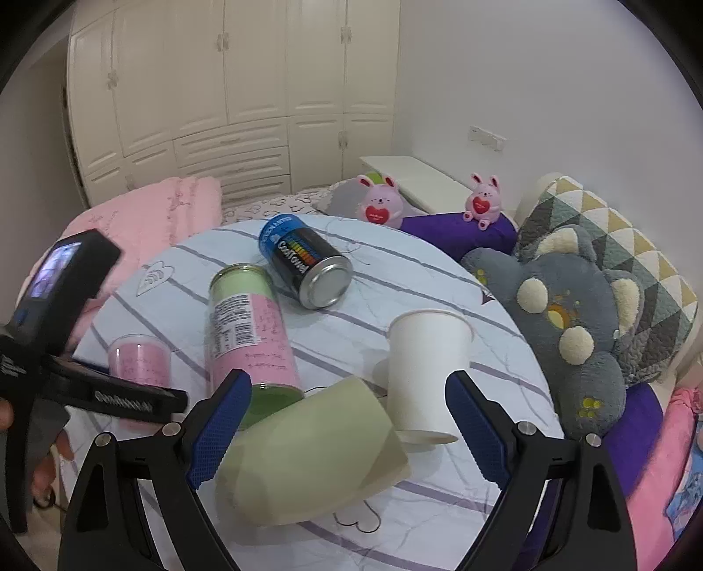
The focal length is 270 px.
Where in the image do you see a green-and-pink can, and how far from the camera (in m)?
[248,325], 0.184 m

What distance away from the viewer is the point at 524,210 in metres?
0.731

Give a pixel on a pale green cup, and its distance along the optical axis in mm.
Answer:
(312, 457), 119 mm

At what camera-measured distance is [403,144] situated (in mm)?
1674

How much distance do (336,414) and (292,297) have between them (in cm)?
17.9

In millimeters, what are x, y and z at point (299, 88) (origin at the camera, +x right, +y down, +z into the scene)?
(-303, -1375, 1340)

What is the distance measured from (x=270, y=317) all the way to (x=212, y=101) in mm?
1793

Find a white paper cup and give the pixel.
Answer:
(424, 374)

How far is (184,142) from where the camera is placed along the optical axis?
130.9cm

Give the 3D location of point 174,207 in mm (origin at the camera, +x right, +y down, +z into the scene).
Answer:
(-705, -381, 903)

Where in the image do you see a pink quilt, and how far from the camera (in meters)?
(145, 215), 0.821 meters

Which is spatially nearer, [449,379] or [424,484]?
[449,379]

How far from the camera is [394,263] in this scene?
1.107 feet

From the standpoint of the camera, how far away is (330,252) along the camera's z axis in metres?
0.256

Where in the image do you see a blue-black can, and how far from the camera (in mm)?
[308, 268], 245 mm

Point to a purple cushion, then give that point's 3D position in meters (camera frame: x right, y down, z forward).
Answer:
(457,231), at (0.309, -0.194, 0.696)

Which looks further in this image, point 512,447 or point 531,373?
point 531,373

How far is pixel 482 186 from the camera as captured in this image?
0.680 meters

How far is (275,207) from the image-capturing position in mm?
1356

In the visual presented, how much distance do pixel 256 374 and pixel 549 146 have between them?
3.904 ft

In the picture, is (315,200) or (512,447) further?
(315,200)

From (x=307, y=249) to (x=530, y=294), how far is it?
59.9cm

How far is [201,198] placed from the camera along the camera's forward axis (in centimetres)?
104.5
